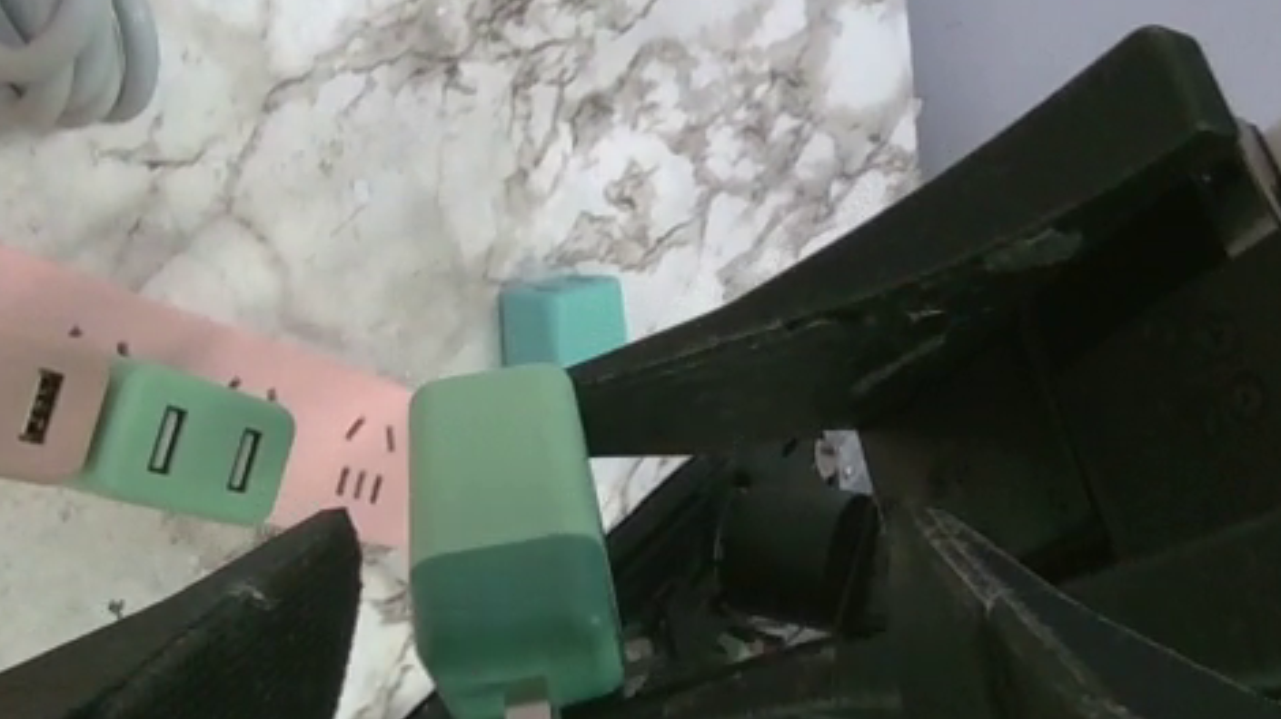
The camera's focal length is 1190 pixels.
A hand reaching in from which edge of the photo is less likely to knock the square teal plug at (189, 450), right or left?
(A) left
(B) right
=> (B)
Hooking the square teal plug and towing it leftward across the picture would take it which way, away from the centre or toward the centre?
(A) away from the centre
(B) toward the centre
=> (A)
